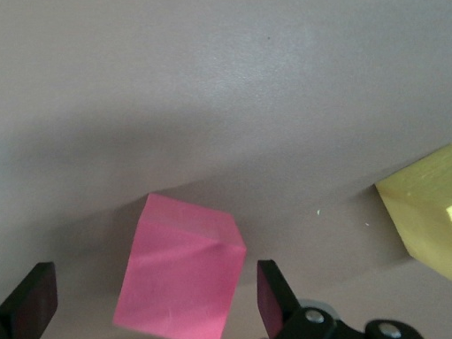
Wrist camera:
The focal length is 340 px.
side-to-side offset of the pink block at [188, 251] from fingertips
Right 0.016 m.
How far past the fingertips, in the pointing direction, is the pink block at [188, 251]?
0.018 m.
